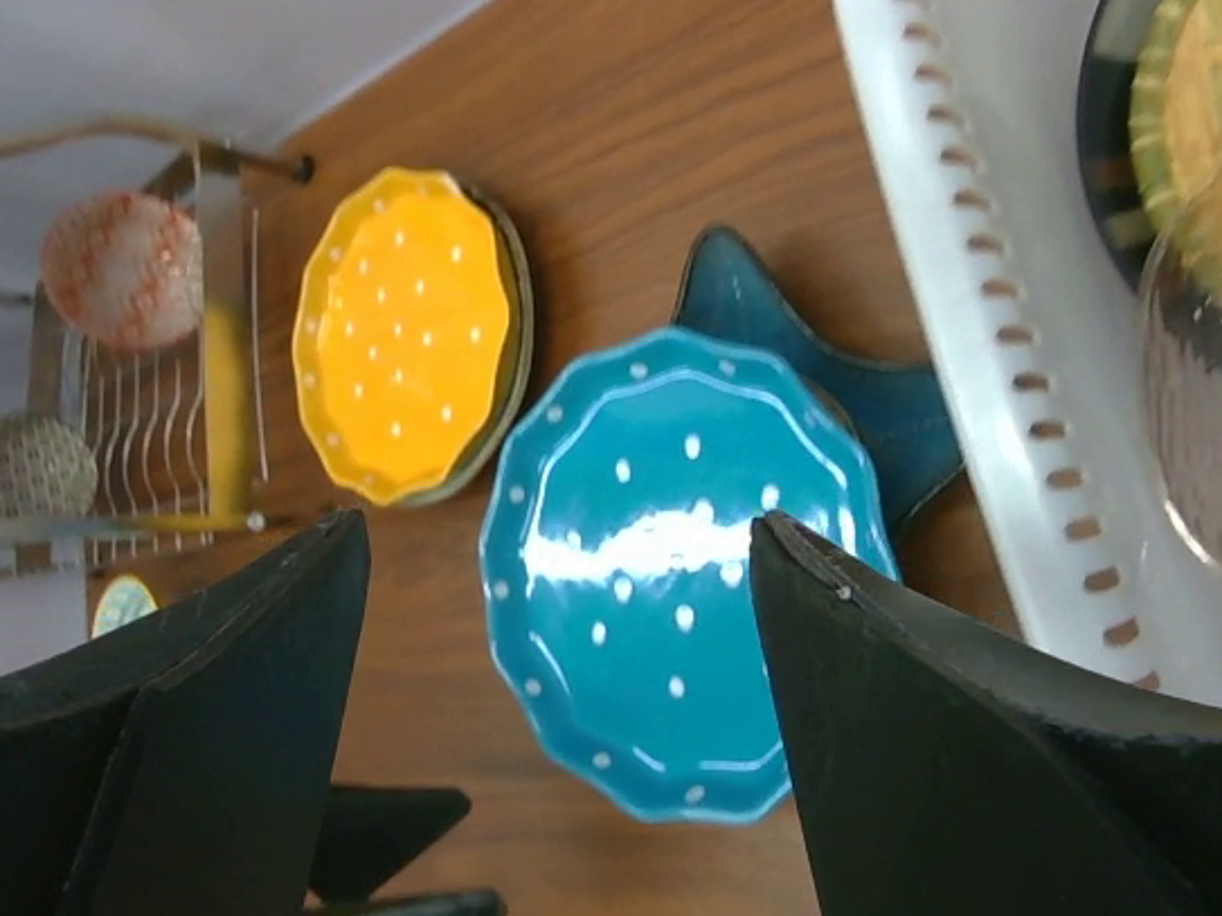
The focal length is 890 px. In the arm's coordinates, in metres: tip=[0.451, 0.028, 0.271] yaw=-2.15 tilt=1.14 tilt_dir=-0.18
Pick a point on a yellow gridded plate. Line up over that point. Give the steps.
Yellow gridded plate: pixel (412, 331)
Where the gripper would land: (983, 520)
Gap right in the picture ≈ -0.304 m
Gap up in the picture ≈ 0.112 m
Picture right, in the arm's axes = (cos(yaw), sin(yaw)) = (cos(-2.15), sin(-2.15)) = (-0.547, -0.837)
Picture up, in the arm's axes = (-sin(yaw), cos(yaw)) = (0.837, -0.547)
Move = gap right × picture right + gap up × picture up = -0.304 × (-0.547, -0.837) + 0.112 × (0.837, -0.547) = (0.260, 0.193) m
Target = tip + move = (0.451, 0.028) + (0.260, 0.193) = (0.711, 0.221) m
Length of the move = √(0.260² + 0.193²) = 0.324 m
Lined up to begin with (within 0.02 m)? 0.324 ≥ 0.02, so no
